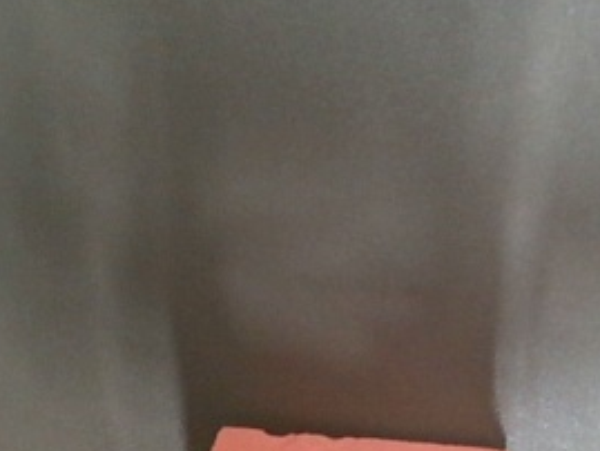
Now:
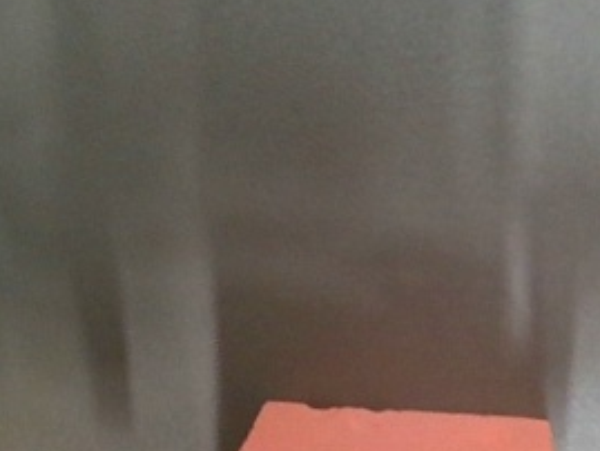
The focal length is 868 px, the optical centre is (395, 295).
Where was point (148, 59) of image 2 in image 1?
[66, 102]
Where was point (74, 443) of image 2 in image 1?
out of view
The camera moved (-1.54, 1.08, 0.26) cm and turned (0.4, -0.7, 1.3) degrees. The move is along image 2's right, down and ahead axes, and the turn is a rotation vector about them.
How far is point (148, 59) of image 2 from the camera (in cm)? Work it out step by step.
Match in image 1: (66, 102)
Lens distortion: small
Corrected for the turn = (66, 102) rotated by (-0.4, 0.7, -1.3) degrees = (74, 117)
Parallax in x = 74 − 148 = -74 px
Pixels from centre = 74 − 395 = -321 px
Depth = (focal length × move right − pixels from centre × move ahead) ÷ parallax = (868 × (-1.54) − (-321) × 0.26) ÷ (-74) = (-1336.72 − (-83.46)) ÷ (-74) = -1253.26 ÷ (-74) = 16.9 cm
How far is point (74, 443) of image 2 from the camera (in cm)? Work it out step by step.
Match in image 1: out of view, so can't triangulate
Depth ≈ 19.6 cm
